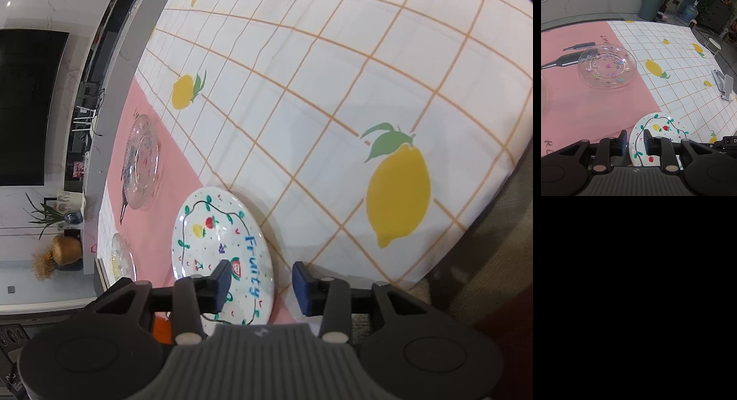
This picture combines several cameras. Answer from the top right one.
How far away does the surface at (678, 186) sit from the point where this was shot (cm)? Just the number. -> 4.4
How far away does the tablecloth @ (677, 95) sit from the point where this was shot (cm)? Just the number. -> 31.2
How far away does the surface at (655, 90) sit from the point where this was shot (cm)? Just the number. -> 29.9
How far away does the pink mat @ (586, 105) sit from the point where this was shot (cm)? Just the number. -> 22.6
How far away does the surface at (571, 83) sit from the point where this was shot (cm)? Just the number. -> 23.9
